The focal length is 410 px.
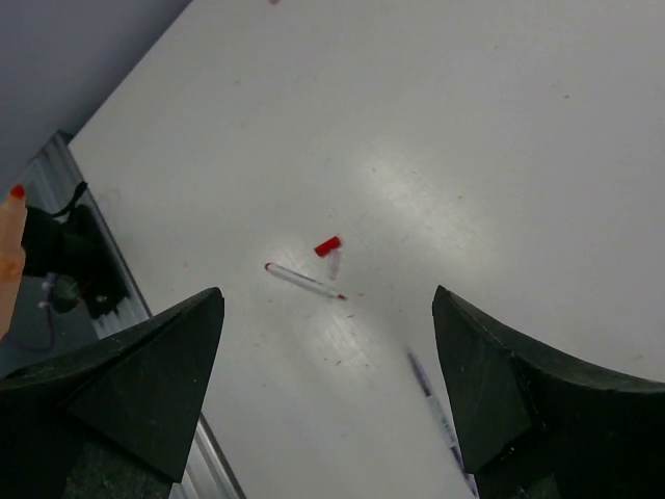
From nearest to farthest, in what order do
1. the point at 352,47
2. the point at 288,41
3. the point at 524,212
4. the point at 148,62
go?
the point at 524,212 → the point at 352,47 → the point at 288,41 → the point at 148,62

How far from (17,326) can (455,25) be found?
31.98 inches

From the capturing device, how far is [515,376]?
0.078m

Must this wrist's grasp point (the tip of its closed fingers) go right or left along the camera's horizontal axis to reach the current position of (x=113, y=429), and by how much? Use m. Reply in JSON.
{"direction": "left", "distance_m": 0.039}

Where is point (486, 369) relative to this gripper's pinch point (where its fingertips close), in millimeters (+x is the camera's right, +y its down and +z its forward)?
(39, 10, -55)

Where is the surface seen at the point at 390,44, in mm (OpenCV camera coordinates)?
(64, -261, 522)

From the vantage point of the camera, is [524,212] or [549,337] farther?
[524,212]

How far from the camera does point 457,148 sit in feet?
1.489

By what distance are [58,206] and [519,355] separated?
824 mm

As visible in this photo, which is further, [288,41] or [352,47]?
[288,41]

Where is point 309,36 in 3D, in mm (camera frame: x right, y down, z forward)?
(-44, -299, 578)

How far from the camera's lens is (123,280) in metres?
0.600

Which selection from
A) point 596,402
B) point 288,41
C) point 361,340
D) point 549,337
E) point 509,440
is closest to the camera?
point 596,402

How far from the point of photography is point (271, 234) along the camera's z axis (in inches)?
20.59

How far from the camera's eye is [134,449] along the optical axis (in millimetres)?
86

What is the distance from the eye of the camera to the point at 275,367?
0.477 m

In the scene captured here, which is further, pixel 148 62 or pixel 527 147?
pixel 148 62

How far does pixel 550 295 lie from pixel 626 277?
65mm

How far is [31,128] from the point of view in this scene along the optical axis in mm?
731

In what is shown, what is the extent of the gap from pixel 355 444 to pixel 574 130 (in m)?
0.391

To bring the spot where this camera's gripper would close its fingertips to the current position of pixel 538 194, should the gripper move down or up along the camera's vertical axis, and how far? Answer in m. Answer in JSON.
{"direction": "up", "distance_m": 0.071}

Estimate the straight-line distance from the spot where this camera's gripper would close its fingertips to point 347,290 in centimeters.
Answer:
31.8

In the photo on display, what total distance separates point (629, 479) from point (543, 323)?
36.4 centimetres

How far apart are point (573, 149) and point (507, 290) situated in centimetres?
15.7

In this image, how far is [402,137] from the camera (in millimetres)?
484

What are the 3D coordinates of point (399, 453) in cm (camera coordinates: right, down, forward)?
(5.9, 20.5, 40.3)

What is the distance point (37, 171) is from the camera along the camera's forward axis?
2.484 feet
